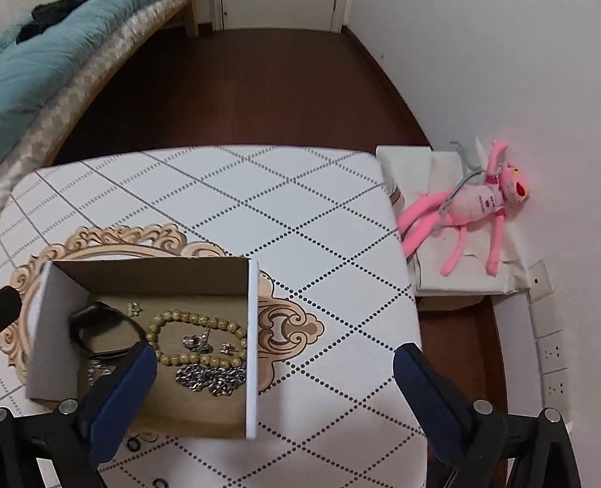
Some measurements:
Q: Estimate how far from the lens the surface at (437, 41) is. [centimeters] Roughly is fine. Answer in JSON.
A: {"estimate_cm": 78}
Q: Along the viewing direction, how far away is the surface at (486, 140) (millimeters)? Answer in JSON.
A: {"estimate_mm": 668}
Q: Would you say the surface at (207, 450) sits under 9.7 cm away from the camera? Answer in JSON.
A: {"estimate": false}
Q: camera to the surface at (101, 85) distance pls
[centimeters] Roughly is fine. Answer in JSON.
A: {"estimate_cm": 59}
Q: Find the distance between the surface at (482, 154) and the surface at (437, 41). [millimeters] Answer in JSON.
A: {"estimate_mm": 515}
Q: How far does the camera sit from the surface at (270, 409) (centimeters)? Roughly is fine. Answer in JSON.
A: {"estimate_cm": 21}
